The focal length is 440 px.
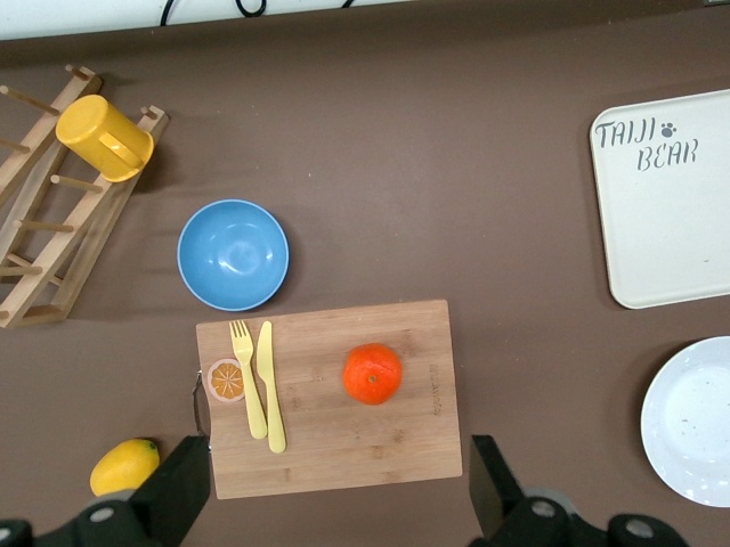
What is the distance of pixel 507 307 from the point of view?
0.590 metres

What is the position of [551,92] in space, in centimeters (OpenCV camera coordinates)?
(24.2, -24.6, 58.0)

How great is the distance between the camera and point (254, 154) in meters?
0.583

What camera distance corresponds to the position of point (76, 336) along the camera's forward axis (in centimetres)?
59.1

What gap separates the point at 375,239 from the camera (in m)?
0.587

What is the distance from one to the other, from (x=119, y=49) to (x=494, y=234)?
21.74 inches

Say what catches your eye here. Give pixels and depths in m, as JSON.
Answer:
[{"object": "white plate", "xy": [695, 421], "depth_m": 0.592}, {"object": "orange", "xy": [373, 374], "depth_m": 0.520}]

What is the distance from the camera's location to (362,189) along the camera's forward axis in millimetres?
585

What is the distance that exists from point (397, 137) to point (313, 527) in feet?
1.769

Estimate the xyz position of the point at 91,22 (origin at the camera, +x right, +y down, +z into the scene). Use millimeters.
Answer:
(-358, -331, 567)

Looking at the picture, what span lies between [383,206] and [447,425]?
302 millimetres

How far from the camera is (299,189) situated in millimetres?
585

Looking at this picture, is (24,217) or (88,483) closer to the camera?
(24,217)

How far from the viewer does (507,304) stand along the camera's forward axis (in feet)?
1.937

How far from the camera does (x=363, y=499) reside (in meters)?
0.599

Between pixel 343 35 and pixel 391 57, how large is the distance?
0.227 ft
